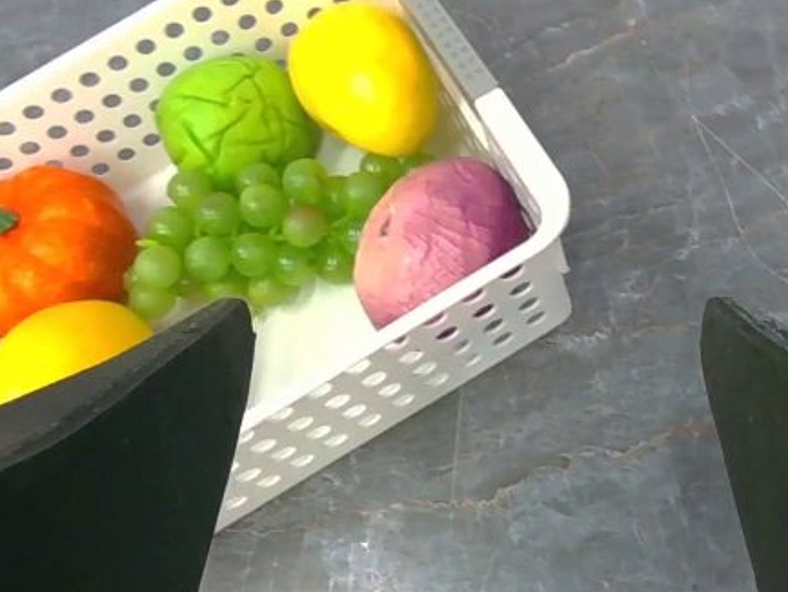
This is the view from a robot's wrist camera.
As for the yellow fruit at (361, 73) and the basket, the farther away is the yellow fruit.
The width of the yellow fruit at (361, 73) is 5.2 centimetres.
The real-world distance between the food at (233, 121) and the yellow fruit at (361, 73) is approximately 7.2 centimetres.
